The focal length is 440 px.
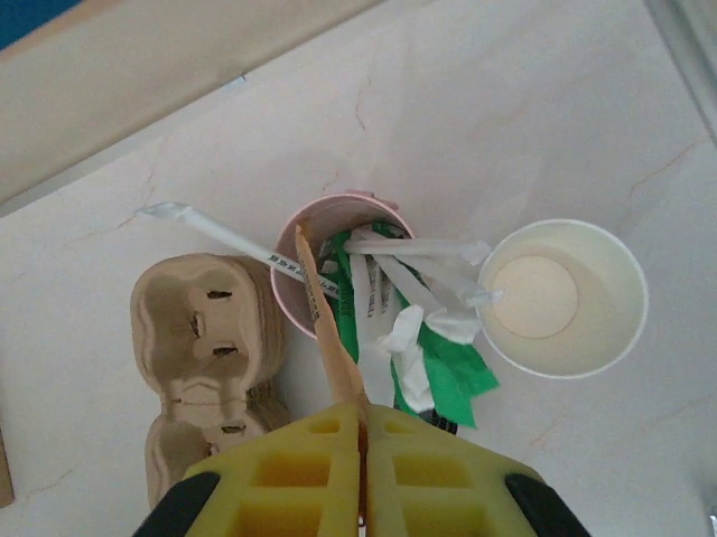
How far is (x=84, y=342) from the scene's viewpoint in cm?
44.6

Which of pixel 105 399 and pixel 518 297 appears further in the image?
pixel 105 399

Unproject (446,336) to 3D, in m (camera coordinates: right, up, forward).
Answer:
(0.036, -0.027, 0.174)

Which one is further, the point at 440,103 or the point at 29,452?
the point at 29,452

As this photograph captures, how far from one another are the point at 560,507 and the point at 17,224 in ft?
1.909

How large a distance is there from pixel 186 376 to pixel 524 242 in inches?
10.32

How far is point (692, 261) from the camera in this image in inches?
12.84

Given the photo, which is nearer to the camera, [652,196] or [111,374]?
[652,196]

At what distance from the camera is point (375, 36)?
0.395 metres

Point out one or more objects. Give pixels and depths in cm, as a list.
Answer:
- thin wooden stick (325, 324): 14.5 cm
- pink cup (336, 201): 28.4 cm

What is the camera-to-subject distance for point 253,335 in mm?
309

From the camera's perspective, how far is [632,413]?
12.98 inches

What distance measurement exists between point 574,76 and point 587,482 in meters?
0.321

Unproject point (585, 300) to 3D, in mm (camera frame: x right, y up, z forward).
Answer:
(158, -22, 301)

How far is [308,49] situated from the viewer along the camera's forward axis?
0.418 metres

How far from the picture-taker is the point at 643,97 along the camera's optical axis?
0.341m

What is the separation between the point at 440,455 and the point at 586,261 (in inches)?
9.77

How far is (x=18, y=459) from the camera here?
45.6 centimetres
